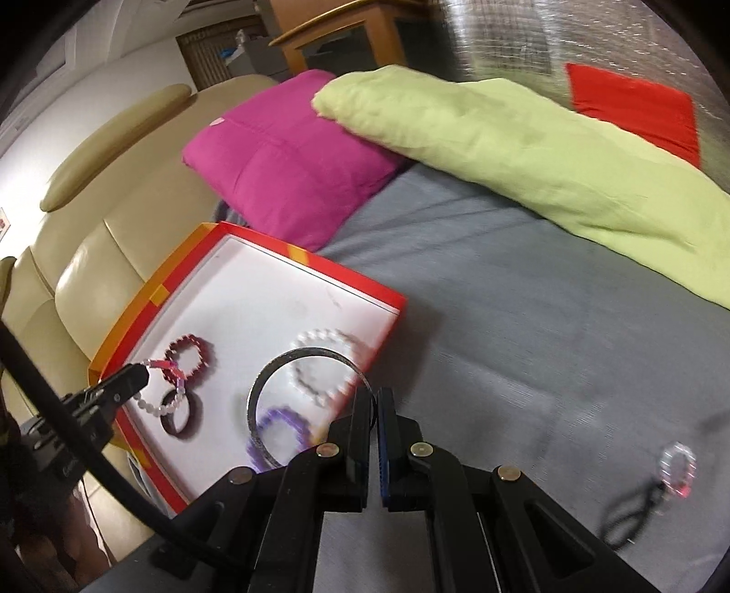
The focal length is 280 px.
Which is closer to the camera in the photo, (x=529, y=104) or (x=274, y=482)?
(x=274, y=482)

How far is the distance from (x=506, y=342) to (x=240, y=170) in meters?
0.419

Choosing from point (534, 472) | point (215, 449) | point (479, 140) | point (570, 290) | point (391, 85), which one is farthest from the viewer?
point (391, 85)

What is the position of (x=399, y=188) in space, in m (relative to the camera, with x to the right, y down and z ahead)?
(0.044, -0.194, 0.376)

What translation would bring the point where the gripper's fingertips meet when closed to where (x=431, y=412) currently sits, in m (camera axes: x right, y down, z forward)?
(0.045, 0.031, 0.068)

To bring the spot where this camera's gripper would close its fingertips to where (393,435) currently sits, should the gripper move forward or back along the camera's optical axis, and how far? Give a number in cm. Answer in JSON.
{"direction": "back", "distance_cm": 4.2}

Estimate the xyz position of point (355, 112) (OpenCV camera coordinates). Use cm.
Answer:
(-1.9, -27.8, 29.8)

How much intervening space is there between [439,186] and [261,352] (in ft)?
1.060

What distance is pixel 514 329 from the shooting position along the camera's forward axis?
218 mm

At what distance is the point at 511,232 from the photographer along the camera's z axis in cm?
28.4

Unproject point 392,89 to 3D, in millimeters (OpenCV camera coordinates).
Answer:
(29, -300, 270)

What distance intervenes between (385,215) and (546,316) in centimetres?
24.3

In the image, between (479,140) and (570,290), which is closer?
(570,290)

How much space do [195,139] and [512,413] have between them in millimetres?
636

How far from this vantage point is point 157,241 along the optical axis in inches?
16.39

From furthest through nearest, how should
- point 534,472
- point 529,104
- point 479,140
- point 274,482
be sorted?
point 529,104 → point 479,140 → point 534,472 → point 274,482

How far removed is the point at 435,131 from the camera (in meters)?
0.266

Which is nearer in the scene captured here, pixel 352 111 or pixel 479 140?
pixel 479 140

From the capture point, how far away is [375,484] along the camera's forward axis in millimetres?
173

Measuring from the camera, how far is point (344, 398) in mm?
207

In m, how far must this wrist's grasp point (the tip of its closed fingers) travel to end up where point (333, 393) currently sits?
0.095

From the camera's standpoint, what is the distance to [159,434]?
0.208m

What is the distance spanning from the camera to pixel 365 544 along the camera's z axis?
14.7 centimetres

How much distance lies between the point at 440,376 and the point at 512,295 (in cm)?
10.6

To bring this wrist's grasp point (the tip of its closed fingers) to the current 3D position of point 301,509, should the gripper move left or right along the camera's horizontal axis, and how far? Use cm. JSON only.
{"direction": "left", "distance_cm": 1.7}

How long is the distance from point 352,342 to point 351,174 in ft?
0.868

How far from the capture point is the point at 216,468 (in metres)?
0.190
